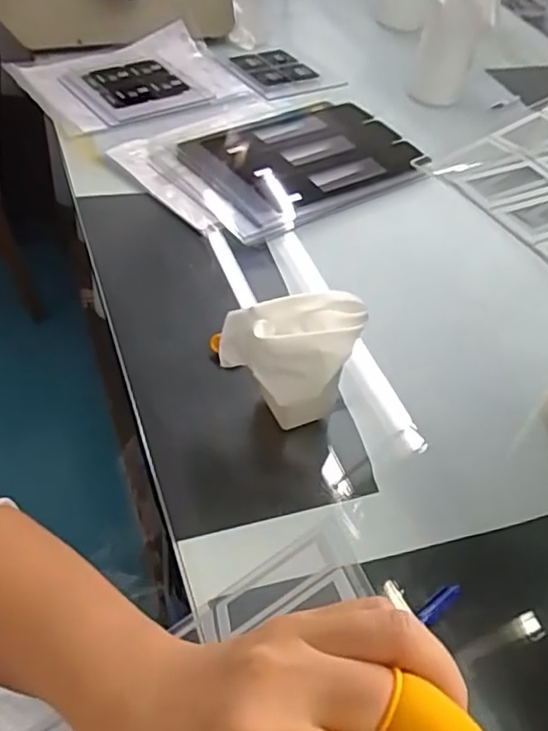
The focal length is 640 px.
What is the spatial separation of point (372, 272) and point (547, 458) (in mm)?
380

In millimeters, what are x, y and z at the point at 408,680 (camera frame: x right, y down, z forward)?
(42, 97, 195)

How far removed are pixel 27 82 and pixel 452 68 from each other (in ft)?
2.337

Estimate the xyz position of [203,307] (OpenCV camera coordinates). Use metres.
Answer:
(-0.104, -0.086, 0.955)

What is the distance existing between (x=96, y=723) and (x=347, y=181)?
791mm

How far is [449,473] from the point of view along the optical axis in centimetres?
85.5

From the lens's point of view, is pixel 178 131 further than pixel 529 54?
No

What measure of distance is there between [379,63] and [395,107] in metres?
0.123

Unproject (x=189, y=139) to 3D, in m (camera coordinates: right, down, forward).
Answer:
(-0.130, -0.349, 1.003)

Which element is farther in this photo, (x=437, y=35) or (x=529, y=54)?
(x=529, y=54)

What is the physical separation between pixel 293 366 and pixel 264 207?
381 millimetres

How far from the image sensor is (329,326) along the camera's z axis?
54.6 cm

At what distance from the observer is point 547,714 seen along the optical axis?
0.688 metres

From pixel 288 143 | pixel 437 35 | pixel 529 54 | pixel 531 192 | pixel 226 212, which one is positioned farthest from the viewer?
pixel 529 54

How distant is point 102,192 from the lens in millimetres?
852

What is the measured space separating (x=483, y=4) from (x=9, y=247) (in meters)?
1.430

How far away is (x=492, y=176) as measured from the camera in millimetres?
491

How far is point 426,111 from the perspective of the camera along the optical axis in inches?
46.72

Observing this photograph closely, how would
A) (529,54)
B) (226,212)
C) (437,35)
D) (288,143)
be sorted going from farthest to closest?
(529,54), (437,35), (288,143), (226,212)

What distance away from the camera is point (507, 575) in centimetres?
77.7

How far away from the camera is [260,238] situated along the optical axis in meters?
0.804

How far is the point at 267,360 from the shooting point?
0.533 meters
